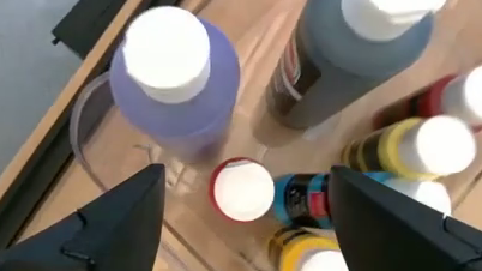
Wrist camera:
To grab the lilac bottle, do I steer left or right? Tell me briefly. Looks like left.
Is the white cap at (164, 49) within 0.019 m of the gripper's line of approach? No.
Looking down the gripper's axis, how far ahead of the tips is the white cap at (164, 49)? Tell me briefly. 0.021 m in the pointing direction.
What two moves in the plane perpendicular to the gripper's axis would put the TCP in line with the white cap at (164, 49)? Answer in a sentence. Move 0.024 m to the left and 0.033 m up.
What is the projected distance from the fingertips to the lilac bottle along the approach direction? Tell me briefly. The lilac bottle: 0.018 m.
